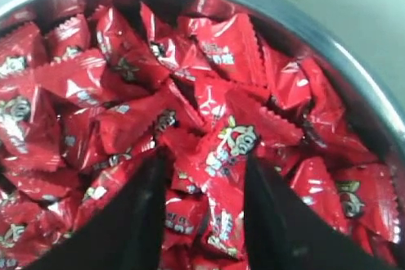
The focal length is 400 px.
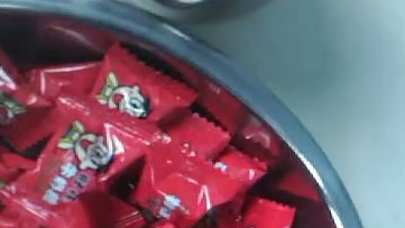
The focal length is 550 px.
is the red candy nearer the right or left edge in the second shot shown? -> left
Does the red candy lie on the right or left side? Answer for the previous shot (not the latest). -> right
